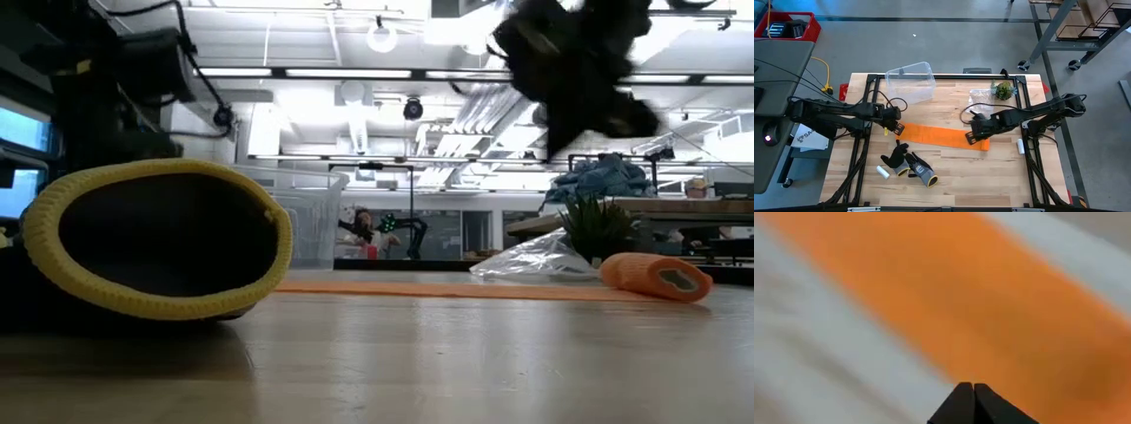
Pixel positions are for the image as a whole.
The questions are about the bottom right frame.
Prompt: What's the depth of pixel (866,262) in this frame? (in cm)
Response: It's roughly 24.6 cm from the lens.

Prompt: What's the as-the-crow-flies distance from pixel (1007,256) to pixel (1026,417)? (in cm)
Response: My estimate is 14.8 cm.

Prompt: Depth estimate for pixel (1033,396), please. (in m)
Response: The depth is 0.204 m.

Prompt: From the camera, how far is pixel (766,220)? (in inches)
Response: I'd estimate 11.1 in.

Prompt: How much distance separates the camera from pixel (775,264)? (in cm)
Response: I'd estimate 28.0 cm.

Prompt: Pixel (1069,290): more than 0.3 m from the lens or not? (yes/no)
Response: no

